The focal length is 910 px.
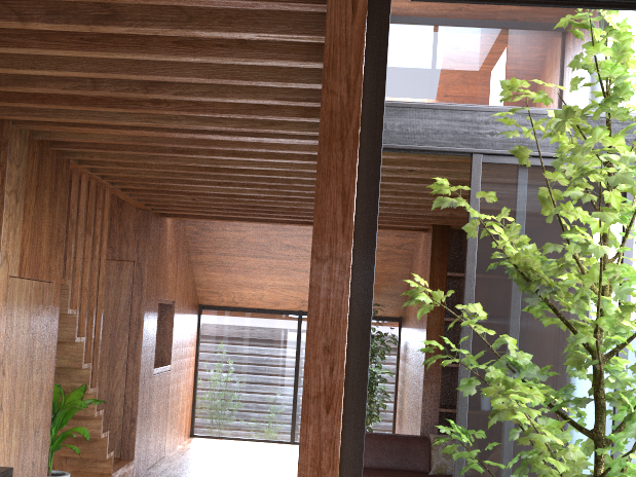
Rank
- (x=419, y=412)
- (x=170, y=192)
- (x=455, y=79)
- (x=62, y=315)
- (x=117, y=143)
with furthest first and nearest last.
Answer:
1. (x=419, y=412)
2. (x=170, y=192)
3. (x=62, y=315)
4. (x=117, y=143)
5. (x=455, y=79)

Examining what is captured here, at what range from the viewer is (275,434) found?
414 inches

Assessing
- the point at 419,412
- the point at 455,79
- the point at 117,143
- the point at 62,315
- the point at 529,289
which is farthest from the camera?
the point at 419,412

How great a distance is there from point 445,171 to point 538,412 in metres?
2.71

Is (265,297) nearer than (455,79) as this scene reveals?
No

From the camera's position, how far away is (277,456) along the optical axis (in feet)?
31.0

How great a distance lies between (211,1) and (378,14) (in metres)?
0.51

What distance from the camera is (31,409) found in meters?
4.88

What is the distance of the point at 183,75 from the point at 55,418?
2.98 meters

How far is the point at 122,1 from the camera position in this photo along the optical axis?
2.60 meters

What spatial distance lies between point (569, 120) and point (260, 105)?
4.24 feet

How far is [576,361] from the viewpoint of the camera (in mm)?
3264

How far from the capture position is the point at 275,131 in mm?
4221

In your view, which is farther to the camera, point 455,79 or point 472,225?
point 455,79

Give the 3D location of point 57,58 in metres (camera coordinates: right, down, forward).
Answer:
(-0.97, -0.67, 3.40)

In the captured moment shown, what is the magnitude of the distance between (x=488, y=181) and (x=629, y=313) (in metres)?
1.28

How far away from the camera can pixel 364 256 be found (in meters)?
2.29

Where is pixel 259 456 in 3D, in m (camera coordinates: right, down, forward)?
(-0.61, 2.27, 9.35)

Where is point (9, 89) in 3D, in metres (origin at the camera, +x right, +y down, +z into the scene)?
(-1.26, -0.61, 3.72)

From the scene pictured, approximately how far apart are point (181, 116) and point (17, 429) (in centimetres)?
188

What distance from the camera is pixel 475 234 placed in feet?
11.3

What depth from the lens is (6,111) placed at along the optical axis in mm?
4246

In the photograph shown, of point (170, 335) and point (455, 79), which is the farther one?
point (170, 335)
